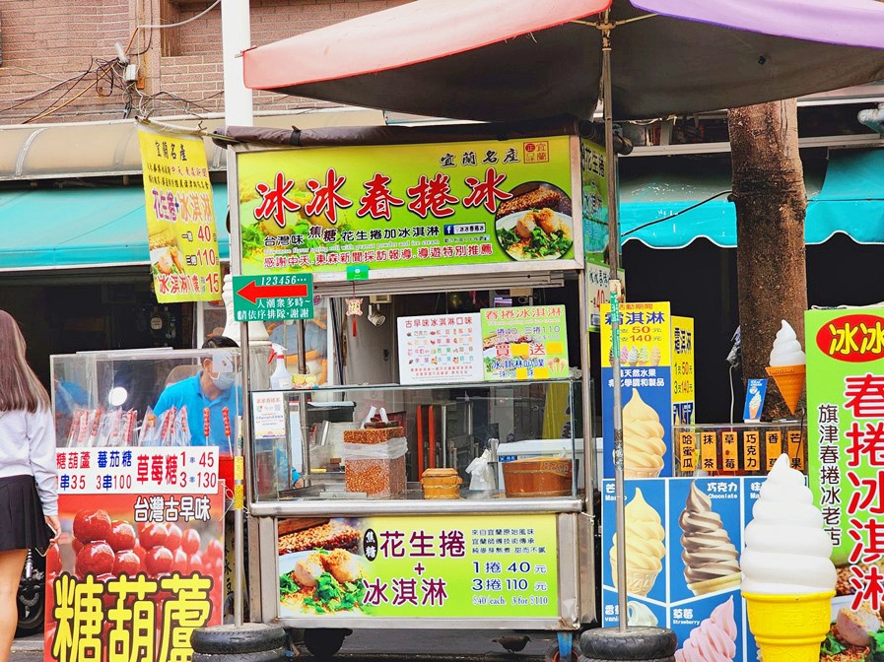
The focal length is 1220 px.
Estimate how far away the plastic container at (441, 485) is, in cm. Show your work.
Opposite edges: (420, 483), (462, 483)
True size ≈ 21.6 cm
Size in the image = 462 − 420 = 42 px
Distance = focal length × true size / size in the image = 1220 × 21.6 / 42 = 627.4 cm
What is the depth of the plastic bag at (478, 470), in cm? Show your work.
Opposite edges: (486, 448), (490, 491)
True size ≈ 22.6 cm
Size in the image = √((490 − 486)² + (491 − 448)²) = 43 px
Distance = focal length × true size / size in the image = 1220 × 22.6 / 43 = 641.2 cm
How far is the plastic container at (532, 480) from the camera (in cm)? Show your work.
Opposite edges: (503, 477), (572, 476)
True size ≈ 35.0 cm
Size in the image = √((572 − 503)² + (477 − 476)²) = 69 px
Distance = focal length × true size / size in the image = 1220 × 35.0 / 69 = 618.8 cm
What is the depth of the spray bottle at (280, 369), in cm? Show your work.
Opposite edges: (280, 344), (280, 390)
True size ≈ 25.0 cm
Size in the image = 390 − 344 = 46 px
Distance = focal length × true size / size in the image = 1220 × 25.0 / 46 = 663.0 cm
